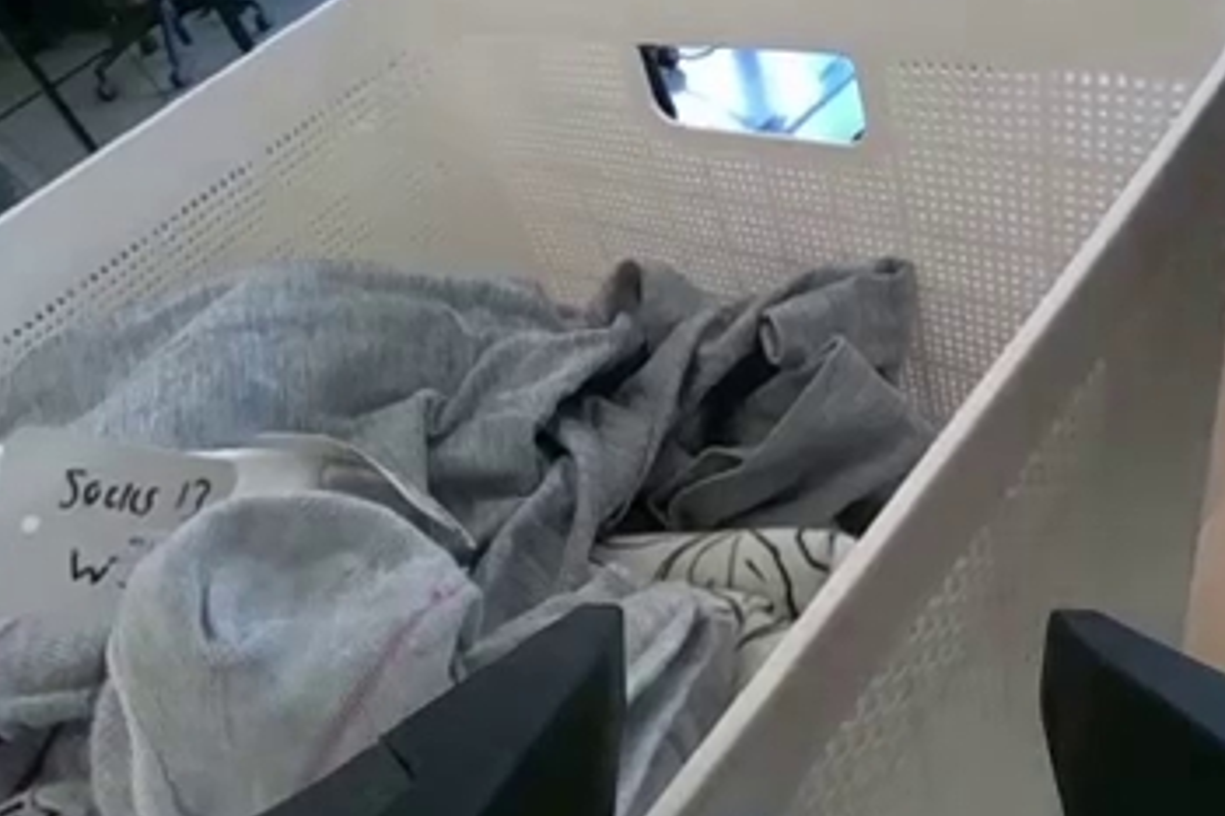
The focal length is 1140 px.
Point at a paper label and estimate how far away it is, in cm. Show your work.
Pixel: (92, 495)
Edges: (88, 619), (118, 446)
Size in the image = sqrt((118 - 88)^2 + (619 - 446)^2) = 176 px
Physical size ≈ 3.3 cm
Distance = focal length * physical size / size in the image = 1140 * 3.3 / 176 = 21.4 cm
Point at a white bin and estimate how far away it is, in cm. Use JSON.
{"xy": [442, 134], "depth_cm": 39.7}
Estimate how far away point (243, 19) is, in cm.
373.7
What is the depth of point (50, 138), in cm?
351.1
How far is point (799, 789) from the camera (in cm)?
14.7
